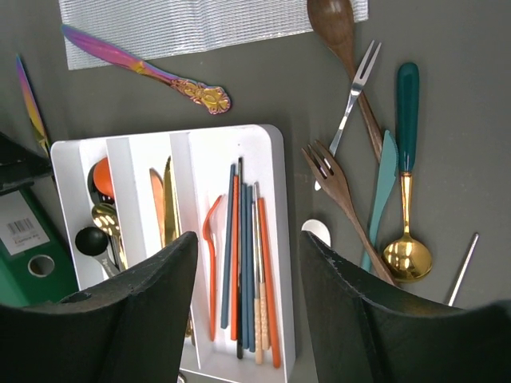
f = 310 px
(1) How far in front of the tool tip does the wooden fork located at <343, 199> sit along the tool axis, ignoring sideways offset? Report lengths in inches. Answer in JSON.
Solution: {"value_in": 3.5}
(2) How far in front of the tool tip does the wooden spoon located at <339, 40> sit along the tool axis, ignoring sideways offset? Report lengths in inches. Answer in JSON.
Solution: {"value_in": 6.7}
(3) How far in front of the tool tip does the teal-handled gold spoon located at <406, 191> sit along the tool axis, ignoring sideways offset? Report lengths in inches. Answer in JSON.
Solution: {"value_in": 3.3}
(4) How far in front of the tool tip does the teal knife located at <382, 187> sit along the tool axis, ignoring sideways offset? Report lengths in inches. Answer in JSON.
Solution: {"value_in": 3.5}
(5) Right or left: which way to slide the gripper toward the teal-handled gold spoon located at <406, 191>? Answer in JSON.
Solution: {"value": "right"}
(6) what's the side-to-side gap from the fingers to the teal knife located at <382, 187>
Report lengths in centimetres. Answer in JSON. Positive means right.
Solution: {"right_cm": 10.9}
